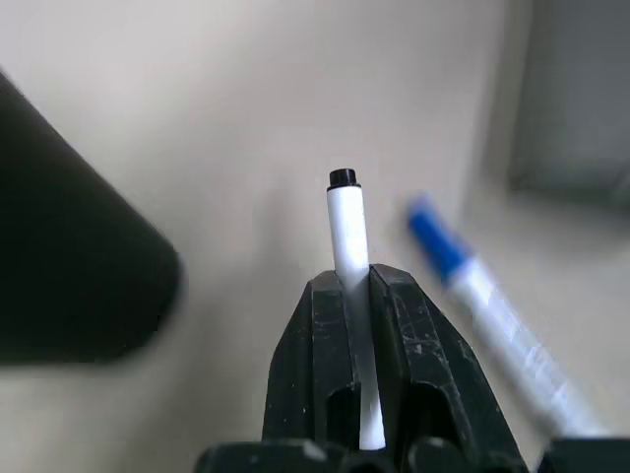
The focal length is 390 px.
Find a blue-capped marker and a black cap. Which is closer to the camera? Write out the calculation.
Blue-capped marker: pixel (549, 394), depth ≈ 12.4 cm
Black cap: pixel (342, 177), depth ≈ 9.9 cm
Comparison: 9.9 < 12.4
Closer to the camera: black cap
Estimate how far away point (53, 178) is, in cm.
8.4
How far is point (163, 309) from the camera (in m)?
0.144
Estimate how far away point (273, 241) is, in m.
0.149
